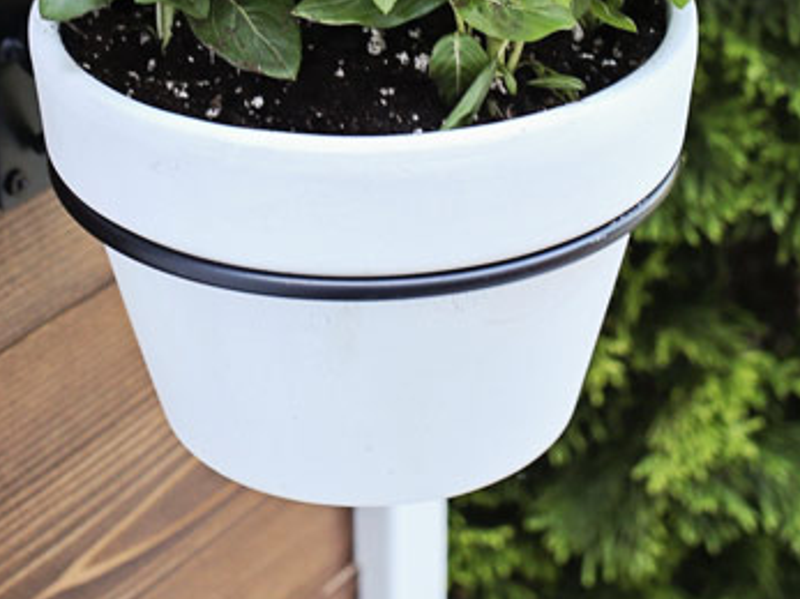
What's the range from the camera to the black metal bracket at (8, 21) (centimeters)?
73.9 centimeters.
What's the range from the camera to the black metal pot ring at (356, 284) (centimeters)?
59.9 centimeters.
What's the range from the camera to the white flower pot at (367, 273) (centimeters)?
59.9 centimeters.
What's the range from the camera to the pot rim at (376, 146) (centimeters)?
58.5 centimeters.
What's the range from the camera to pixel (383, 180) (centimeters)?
58.7 centimeters.
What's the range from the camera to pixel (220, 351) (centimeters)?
63.8 centimeters.
